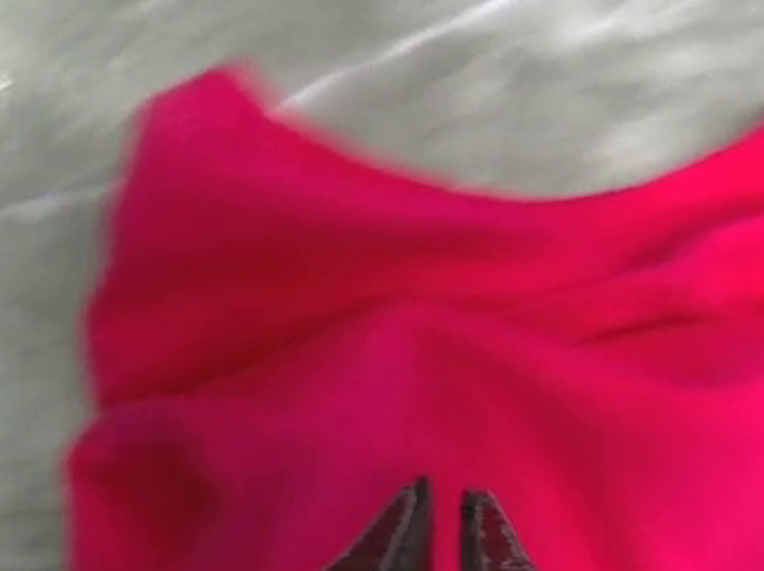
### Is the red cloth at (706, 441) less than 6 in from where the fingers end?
yes

